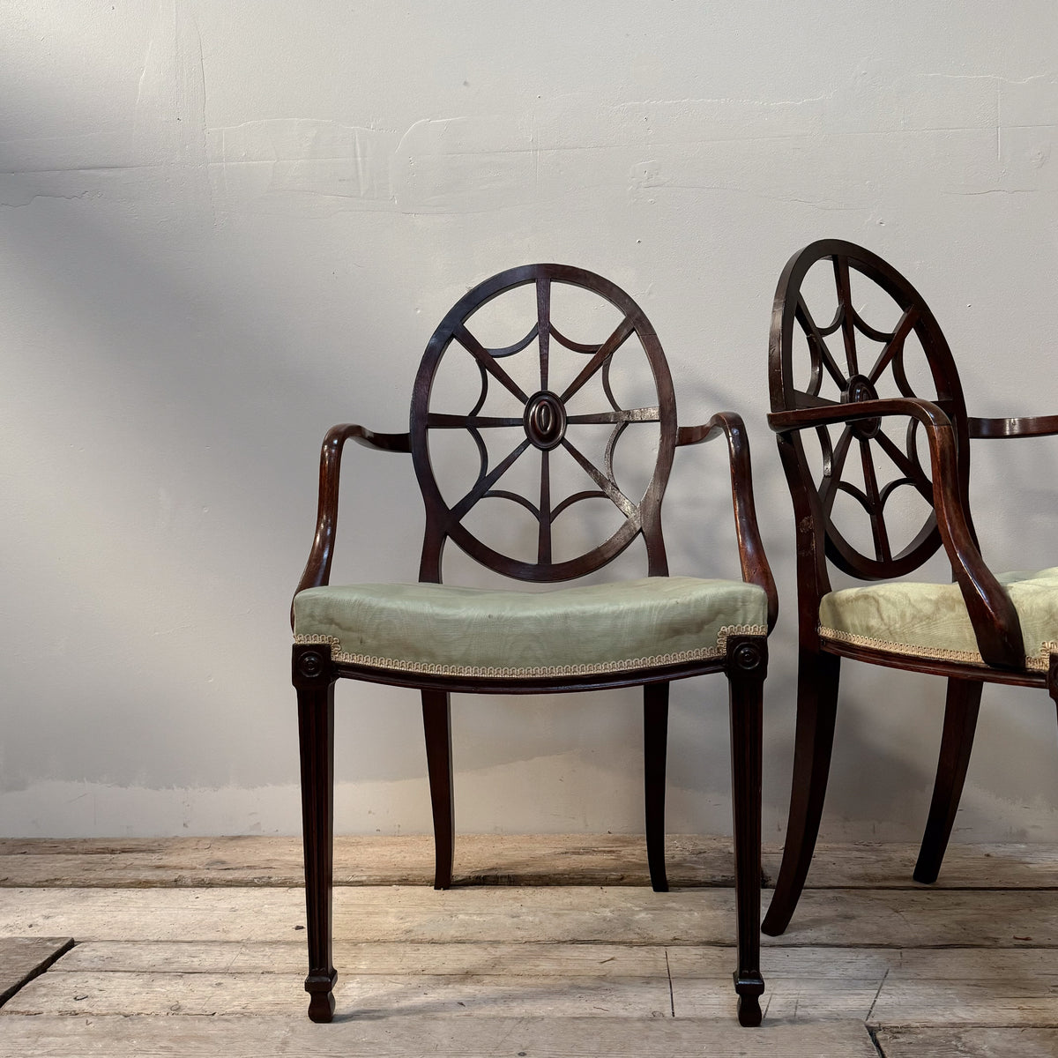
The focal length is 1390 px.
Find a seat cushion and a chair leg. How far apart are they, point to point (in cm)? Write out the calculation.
Seat cushion: at (529, 624), depth ≈ 149.6 cm
Chair leg: at (747, 819), depth ≈ 154.1 cm
Gap across the image ≈ 32.6 cm
Depth gap = 154.1 - 149.6 = 4.5 cm
Straight-line distance = √(gap across the image² + depth gap²) = √(32.6² + 4.5²) = 32.9 cm
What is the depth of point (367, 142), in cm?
221.2
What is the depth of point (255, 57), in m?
2.220
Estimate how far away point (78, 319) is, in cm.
223.4
